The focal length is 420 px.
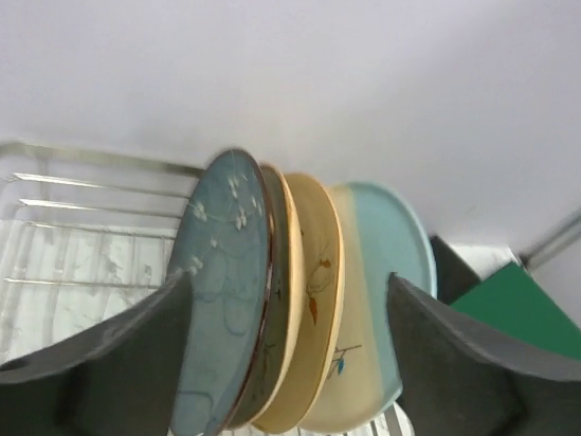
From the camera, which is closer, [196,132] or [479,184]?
[196,132]

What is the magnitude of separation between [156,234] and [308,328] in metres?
0.259

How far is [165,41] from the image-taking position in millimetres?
303

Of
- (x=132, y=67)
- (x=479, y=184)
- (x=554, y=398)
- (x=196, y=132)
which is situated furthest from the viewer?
(x=479, y=184)

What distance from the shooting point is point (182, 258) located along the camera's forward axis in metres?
0.384

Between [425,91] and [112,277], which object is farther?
[112,277]

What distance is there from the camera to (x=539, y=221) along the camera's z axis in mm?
641

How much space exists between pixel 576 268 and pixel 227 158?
0.626 metres

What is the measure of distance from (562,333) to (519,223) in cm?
17.4

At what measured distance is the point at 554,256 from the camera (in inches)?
27.01

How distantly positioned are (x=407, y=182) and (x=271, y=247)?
0.983 ft

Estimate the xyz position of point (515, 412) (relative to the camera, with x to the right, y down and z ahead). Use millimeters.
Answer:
(35, 30, 62)

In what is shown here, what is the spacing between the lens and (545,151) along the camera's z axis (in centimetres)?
49.9

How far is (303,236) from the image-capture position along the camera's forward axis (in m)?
0.291

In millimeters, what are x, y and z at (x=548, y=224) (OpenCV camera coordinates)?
(416, 11, 656)

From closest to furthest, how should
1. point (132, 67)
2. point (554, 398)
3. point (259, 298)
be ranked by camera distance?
point (554, 398) → point (259, 298) → point (132, 67)

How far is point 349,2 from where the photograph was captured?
1.003 ft

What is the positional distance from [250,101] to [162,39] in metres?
0.087

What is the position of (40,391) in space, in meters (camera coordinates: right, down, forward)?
(-0.037, 0.026, 0.060)

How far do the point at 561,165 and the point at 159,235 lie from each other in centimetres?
51.0

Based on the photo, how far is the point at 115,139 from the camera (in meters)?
0.363

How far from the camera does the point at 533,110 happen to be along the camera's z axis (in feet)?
1.434

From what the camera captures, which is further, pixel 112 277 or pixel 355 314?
pixel 112 277
